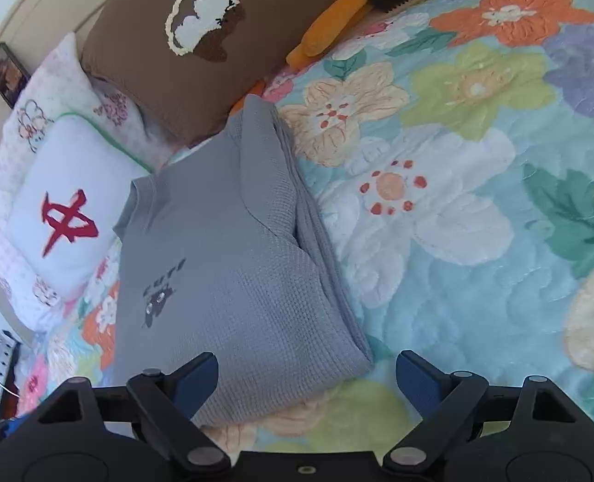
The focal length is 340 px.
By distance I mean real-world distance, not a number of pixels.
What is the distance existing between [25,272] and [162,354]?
0.67m

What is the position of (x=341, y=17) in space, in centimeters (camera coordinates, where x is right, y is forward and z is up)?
(5.4, 37.2, 29.0)

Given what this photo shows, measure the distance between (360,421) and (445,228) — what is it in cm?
11.0

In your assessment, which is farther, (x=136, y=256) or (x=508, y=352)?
(x=136, y=256)

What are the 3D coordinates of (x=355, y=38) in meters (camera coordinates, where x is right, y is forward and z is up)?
(0.074, 0.392, 0.270)

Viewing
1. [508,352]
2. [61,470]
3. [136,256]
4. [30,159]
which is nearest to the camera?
[61,470]

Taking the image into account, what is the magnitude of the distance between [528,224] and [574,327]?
0.06m

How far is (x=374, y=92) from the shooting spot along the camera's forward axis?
306mm

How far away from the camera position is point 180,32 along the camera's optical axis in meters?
0.41

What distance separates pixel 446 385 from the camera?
3.50 inches

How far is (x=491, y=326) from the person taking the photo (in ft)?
0.42

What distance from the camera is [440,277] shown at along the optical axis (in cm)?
15.9

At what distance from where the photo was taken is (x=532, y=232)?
138mm

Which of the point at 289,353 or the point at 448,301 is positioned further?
the point at 289,353

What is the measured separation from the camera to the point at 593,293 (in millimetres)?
102

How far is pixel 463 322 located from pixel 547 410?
0.244ft

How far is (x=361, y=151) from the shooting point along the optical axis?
264 millimetres

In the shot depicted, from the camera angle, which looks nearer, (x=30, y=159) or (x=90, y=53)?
(x=90, y=53)

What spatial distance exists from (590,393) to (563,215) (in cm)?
8.6

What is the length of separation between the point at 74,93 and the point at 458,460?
0.70 m

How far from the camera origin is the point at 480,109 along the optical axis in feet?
0.67

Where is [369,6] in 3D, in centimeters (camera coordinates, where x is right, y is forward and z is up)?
(9.8, 39.5, 33.5)

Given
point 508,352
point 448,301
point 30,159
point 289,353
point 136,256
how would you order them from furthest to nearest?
point 30,159, point 136,256, point 289,353, point 448,301, point 508,352
